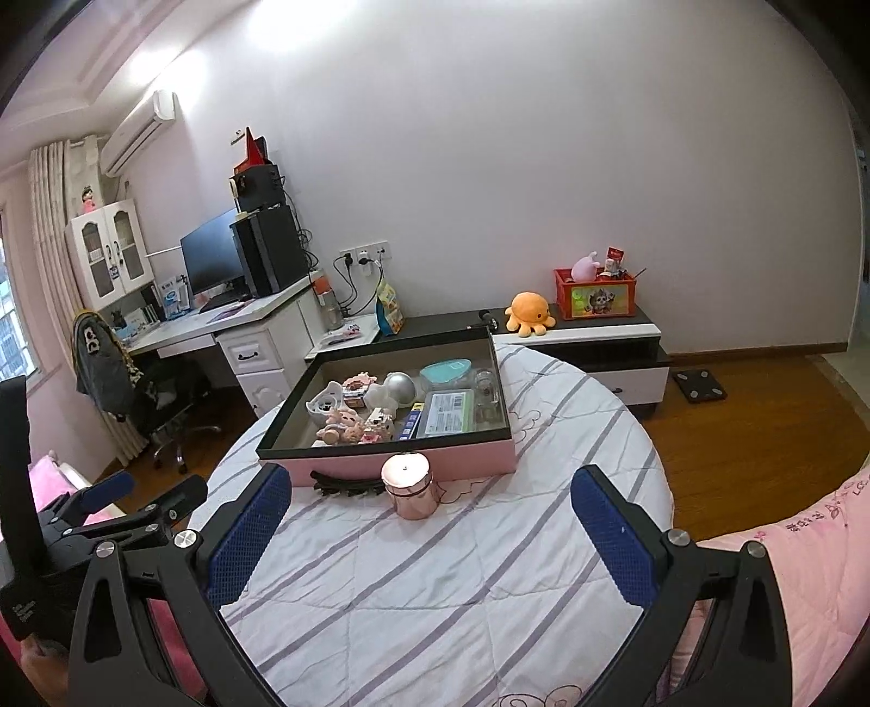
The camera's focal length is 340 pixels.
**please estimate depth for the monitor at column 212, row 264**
58.0 inches

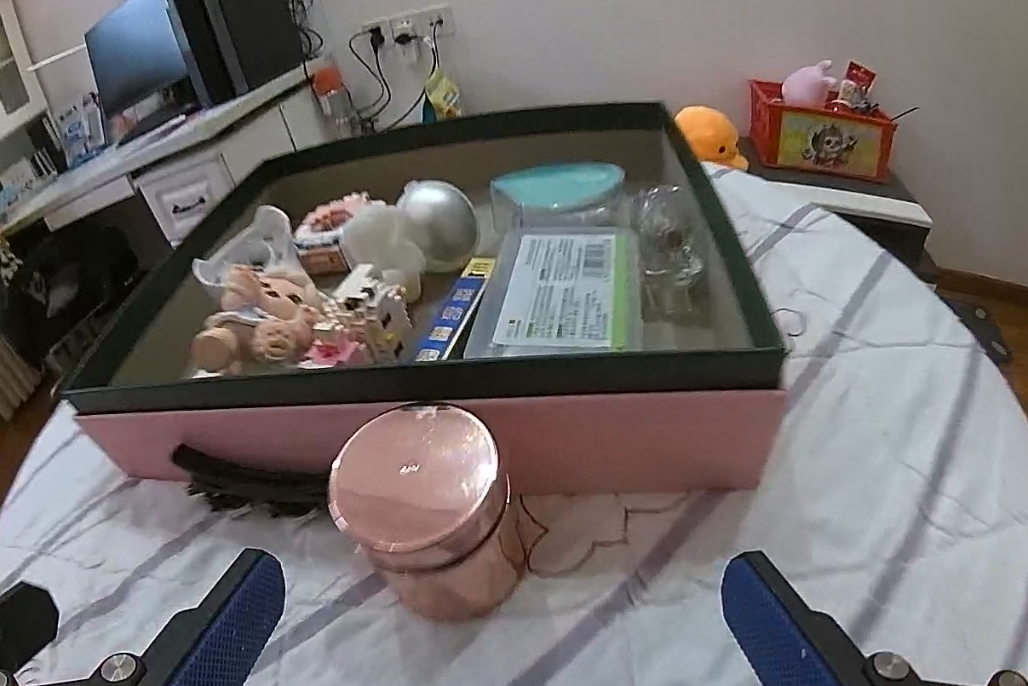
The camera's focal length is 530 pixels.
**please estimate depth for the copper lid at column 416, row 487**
4.9 inches

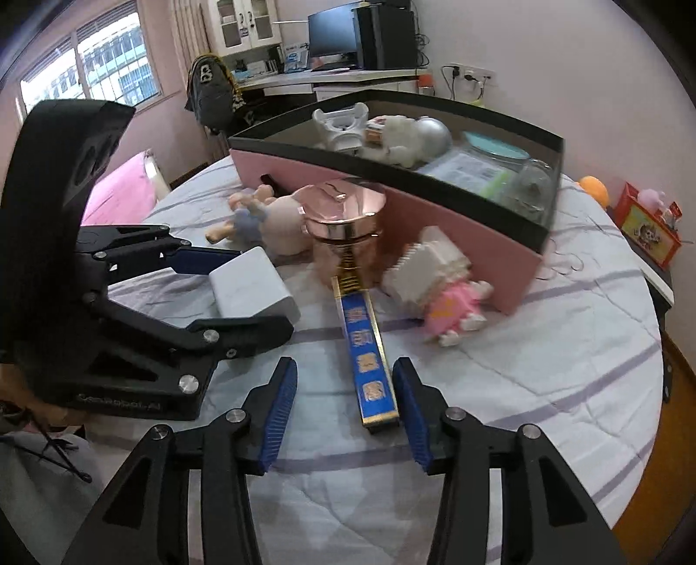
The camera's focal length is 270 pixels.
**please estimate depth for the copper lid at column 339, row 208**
4.9 inches

